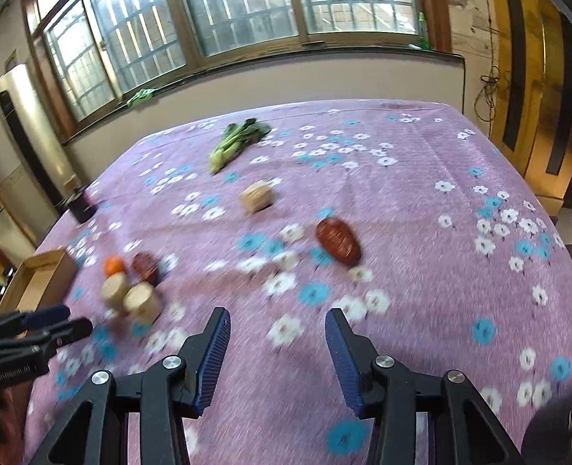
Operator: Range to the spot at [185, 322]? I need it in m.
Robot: 0.192 metres
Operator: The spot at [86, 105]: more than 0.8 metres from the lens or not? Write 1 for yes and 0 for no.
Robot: 1
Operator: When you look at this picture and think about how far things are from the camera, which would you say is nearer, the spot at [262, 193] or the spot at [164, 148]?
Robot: the spot at [262, 193]
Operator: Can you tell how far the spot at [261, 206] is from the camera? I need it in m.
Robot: 0.279 metres
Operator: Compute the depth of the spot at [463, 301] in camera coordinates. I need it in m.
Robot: 0.159 metres
